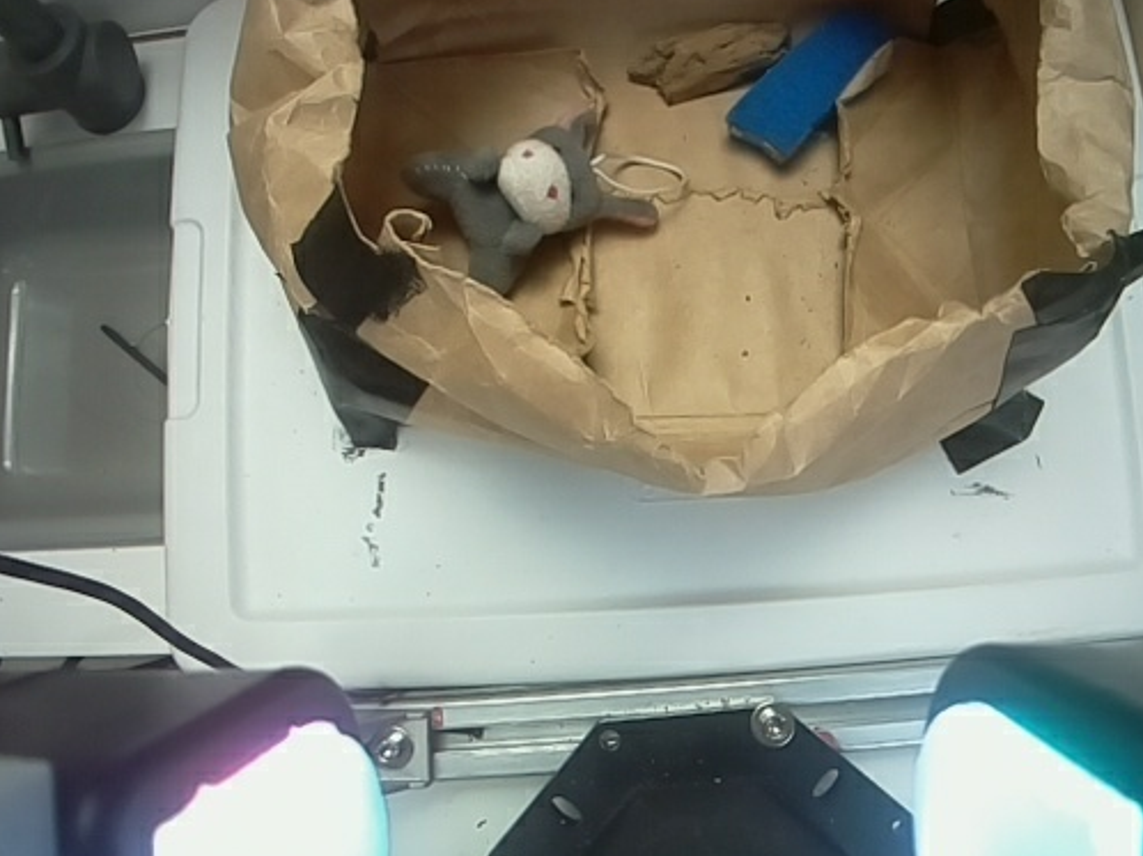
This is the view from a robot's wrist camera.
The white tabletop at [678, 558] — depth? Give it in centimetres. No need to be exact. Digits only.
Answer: 29
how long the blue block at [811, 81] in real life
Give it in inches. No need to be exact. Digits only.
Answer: 3
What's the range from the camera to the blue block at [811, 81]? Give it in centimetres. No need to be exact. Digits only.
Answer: 28
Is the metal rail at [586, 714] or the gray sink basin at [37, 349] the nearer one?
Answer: metal rail
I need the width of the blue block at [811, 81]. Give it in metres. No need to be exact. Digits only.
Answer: 0.03
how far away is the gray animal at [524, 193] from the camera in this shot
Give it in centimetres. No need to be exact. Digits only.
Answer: 26
